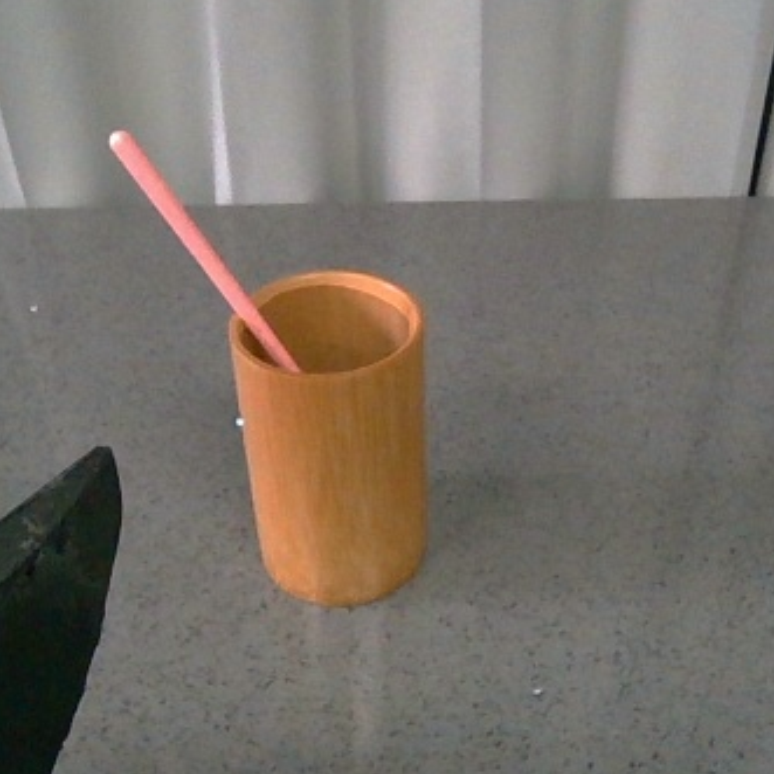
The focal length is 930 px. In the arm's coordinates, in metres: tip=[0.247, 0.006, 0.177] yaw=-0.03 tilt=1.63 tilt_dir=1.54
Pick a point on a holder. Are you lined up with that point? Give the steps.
Holder: pixel (337, 454)
Where the gripper would land, going straight down: below the image
Gap right in the image: about -0.040 m
Gap up in the image: about 0.211 m
Image right, in the arm's axes = (cos(yaw), sin(yaw)) = (cos(-0.03), sin(-0.03)) = (1.000, -0.030)
Image up, in the arm's axes = (-sin(yaw), cos(yaw)) = (0.030, 1.000)
Move = gap right * image right + gap up * image up = -0.040 * (1.000, -0.030) + 0.211 * (0.030, 1.000) = (-0.034, 0.212) m
New position = tip + move = (0.247, 0.006) + (-0.034, 0.212) = (0.213, 0.218) m
Distance to move = sqrt((-0.034)^2 + 0.212^2) = 0.215 m
Lined up (within 0.02 m)? 0.215 >= 0.02, so no
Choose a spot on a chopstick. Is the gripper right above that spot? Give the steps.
Chopstick: pixel (197, 244)
Where the gripper would land, going straight down: below the image
Gap right in the image: about -0.092 m
Gap up in the image: about 0.242 m
Image right, in the arm's axes = (cos(yaw), sin(yaw)) = (cos(-0.03), sin(-0.03)) = (1.000, -0.030)
Image up, in the arm's axes = (-sin(yaw), cos(yaw)) = (0.030, 1.000)
Move = gap right * image right + gap up * image up = -0.092 * (1.000, -0.030) + 0.242 * (0.030, 1.000) = (-0.085, 0.245) m
New position = tip + move = (0.247, 0.006) + (-0.085, 0.245) = (0.162, 0.251) m
Distance to move = sqrt((-0.085)^2 + 0.245^2) = 0.259 m
Lined up (within 0.02 m)? 0.259 >= 0.02, so no
